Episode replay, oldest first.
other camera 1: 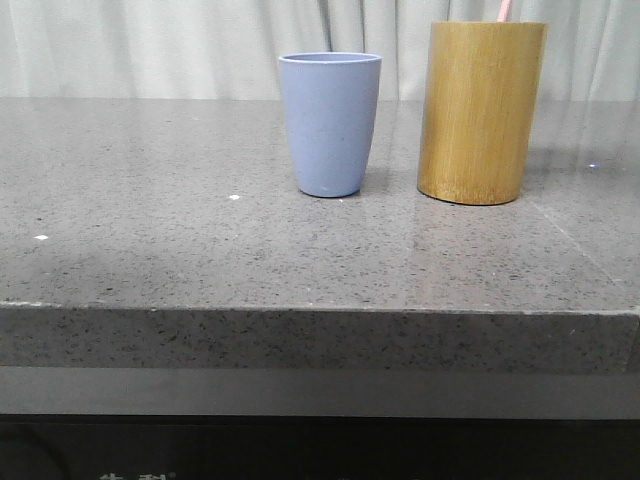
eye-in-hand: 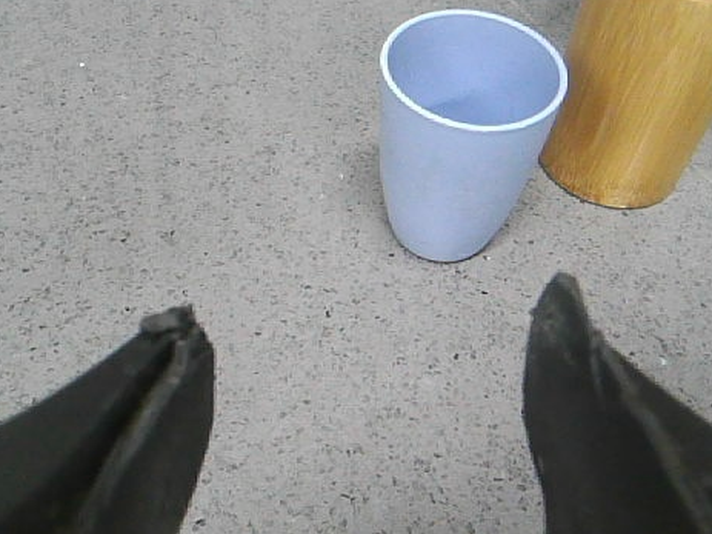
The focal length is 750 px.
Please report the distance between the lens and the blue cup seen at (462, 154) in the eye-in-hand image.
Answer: 29.5 centimetres
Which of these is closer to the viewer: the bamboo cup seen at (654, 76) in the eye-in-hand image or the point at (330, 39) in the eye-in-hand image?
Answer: the bamboo cup seen at (654, 76) in the eye-in-hand image
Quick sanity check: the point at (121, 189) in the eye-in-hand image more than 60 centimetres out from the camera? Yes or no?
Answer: no
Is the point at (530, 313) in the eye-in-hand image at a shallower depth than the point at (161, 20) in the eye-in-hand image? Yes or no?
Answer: yes
